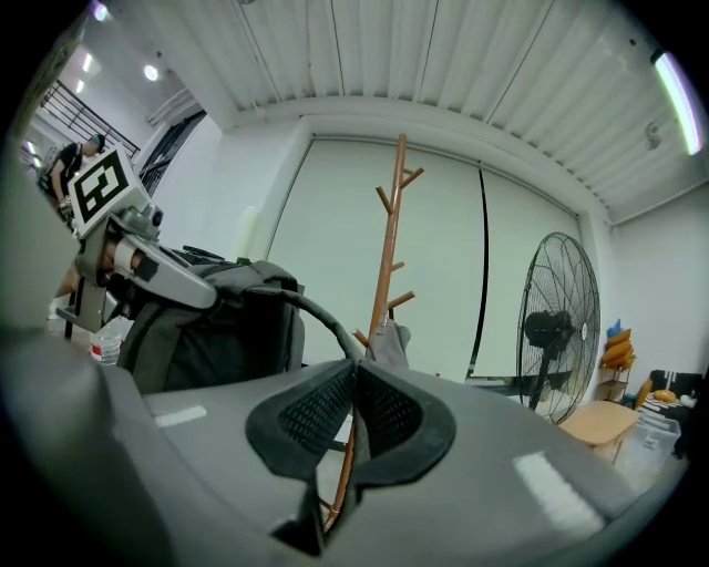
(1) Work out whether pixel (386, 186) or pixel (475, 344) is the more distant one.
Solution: pixel (386, 186)
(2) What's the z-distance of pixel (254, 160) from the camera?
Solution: 116.3 centimeters
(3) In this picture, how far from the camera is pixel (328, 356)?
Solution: 110.6 centimeters
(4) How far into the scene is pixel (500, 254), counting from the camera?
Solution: 115.3 centimeters
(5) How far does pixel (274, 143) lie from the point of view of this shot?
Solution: 118.7 centimeters
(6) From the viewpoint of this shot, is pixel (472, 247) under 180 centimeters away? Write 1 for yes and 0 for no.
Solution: 1
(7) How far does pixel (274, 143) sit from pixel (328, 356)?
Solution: 187.5 centimeters
